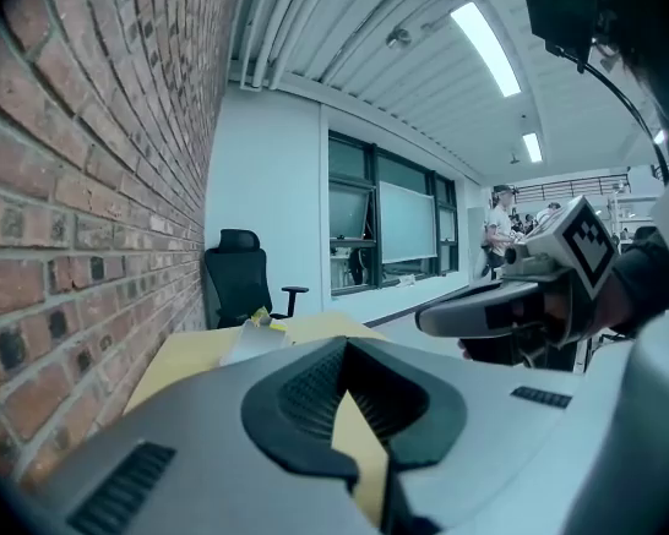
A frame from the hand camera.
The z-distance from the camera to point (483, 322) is 0.12 metres.
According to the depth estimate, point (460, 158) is 3.17 metres from the camera.
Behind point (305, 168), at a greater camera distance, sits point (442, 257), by 2.04 metres.
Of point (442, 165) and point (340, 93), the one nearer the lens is point (340, 93).
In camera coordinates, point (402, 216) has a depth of 2.92 metres.
